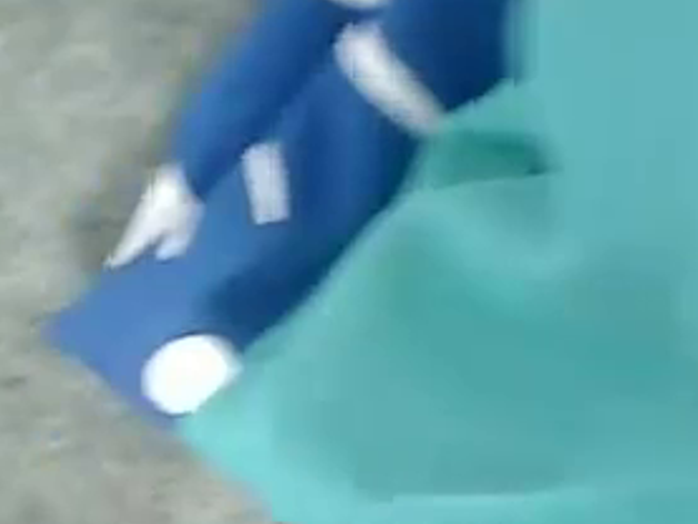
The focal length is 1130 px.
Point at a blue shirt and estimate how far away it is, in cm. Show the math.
Location: (399, 21)
Edges: (252, 21), (428, 135)
Span in the image = √((428 − 252)² + (135 − 21)²) = 210 px
True span ≈ 2.6 cm
Distance from the camera = focal length × true span ÷ span in the image = 1130 × 2.6 ÷ 210 = 14.0 cm
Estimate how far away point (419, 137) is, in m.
0.140
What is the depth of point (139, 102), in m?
0.154
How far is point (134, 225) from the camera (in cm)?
16.0
